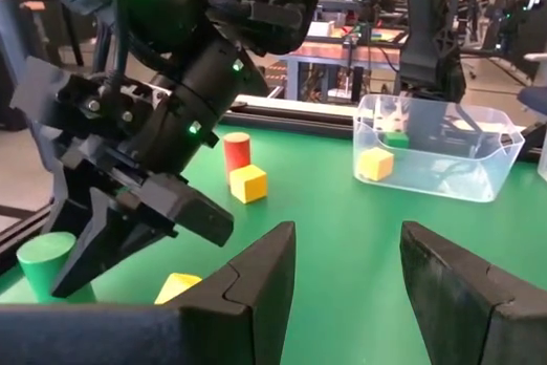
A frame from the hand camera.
### Look at the yellow wedge block at <179, 281>: is the green block at <398, 138> to its left or its right in the photo?
right

### To place the green cylinder at <42, 255> at the yellow wedge block at <179, 281>, which direction across the image would it travel, left or right?
right

### Against the green cylinder at <42, 255>, is the green block at <398, 138> nearer to or farther from the camera? Reply closer or farther.
farther

### Image-space vertical direction needed to move the green cylinder at <42, 255> onto the green block at <398, 138>: up or down?
up

### When the yellow wedge block at <179, 281> is moved to the green block at <398, 138>, is the motion up or down in the image?
up

### Against the green block at <398, 138>, is the yellow wedge block at <179, 281> farther from or nearer to the camera? Reply farther or closer.
closer

